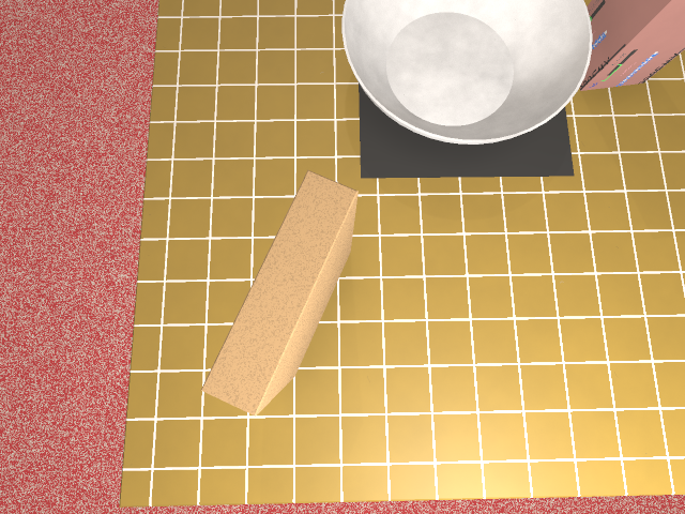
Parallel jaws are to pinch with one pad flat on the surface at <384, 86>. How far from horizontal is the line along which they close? 48 degrees
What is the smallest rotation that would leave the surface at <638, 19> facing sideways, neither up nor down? 0 degrees
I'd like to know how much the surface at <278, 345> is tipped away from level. 1 degree
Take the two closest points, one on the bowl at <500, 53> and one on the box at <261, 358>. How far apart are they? 11.8 cm
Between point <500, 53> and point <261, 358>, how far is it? 43.3 cm
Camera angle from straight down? 11 degrees
